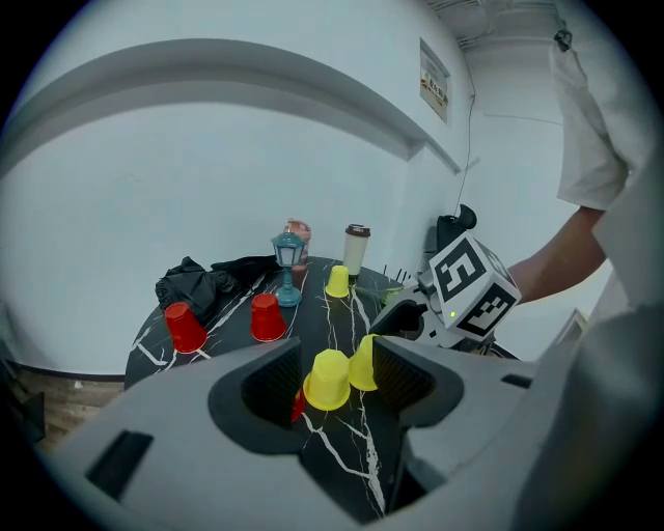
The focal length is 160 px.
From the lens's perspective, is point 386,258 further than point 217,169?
Yes

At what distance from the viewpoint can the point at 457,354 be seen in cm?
6.3

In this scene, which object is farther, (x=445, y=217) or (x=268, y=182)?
(x=445, y=217)

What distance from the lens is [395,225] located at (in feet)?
3.480

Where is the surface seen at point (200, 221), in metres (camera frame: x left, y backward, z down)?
(0.489, -0.463, -0.150)

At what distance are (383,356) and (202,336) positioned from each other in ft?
1.105

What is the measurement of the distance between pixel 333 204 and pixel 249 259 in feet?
1.542

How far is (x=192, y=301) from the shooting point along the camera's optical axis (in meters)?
0.263

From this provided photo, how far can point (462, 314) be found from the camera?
0.107 metres

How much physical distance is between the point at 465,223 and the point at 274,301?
1.446 meters

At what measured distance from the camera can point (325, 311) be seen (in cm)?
38.9

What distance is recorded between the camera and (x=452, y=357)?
0.062 meters

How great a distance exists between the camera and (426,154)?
0.809 metres

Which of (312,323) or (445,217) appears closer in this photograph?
(312,323)

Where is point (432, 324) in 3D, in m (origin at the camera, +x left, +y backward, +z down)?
(-0.116, -0.160, 0.074)

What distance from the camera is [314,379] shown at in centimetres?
17.3

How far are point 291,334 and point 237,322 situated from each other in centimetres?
12.9

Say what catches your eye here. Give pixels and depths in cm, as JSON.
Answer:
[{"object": "red cup", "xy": [298, 406], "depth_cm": 16.8}]
